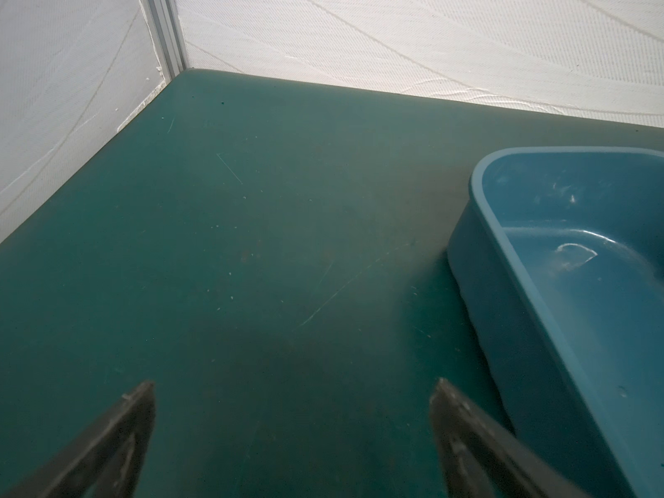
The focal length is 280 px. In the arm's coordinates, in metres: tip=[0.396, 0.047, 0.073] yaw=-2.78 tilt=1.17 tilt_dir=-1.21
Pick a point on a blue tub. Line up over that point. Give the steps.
Blue tub: at (571, 246)
Where the gripper would land: (288, 433)
Offset right in the picture ≈ 0.212 m
Offset up in the picture ≈ 0.107 m
Picture right, in the arm's axes = (cos(yaw), sin(yaw)) = (cos(-2.78), sin(-2.78)) = (-0.935, -0.354)
Picture up, in the arm's axes = (-sin(yaw), cos(yaw)) = (0.354, -0.935)
Move = offset right × picture right + offset up × picture up = 0.212 × (-0.935, -0.354) + 0.107 × (0.354, -0.935) = (-0.160, -0.175) m
Target = tip + move = (0.396, 0.047) + (-0.160, -0.175) = (0.236, -0.128) m
Length of the move = √((-0.160)² + (-0.175)²) = 0.237 m
Lined up to begin with (within 0.02 m)? 0.237 ≥ 0.02, so no
